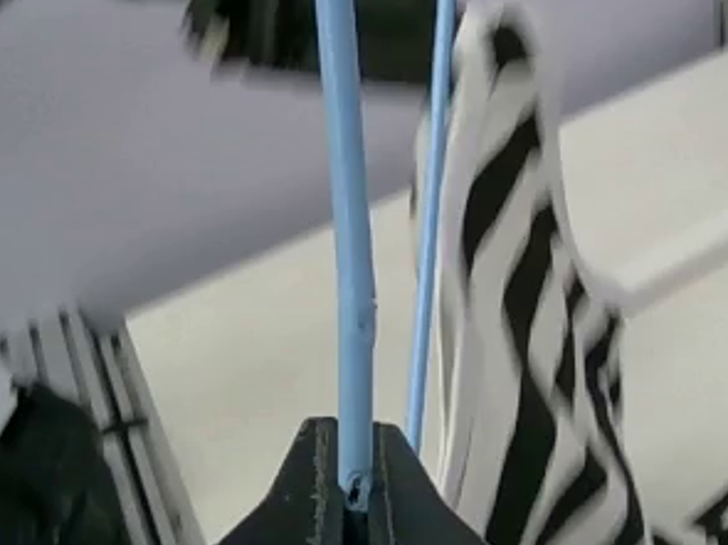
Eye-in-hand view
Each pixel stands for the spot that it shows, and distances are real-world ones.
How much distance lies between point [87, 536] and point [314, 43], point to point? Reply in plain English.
My estimate is 40.7 centimeters.
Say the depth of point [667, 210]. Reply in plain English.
I'd say 81.2 centimeters.
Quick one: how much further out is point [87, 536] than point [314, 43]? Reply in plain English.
About 28.5 centimeters further away.
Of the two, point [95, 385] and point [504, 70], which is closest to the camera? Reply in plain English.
Point [504, 70], I think.
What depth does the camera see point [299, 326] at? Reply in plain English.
It's 81.2 centimeters away.
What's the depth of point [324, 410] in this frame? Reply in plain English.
About 72.7 centimeters from the camera.
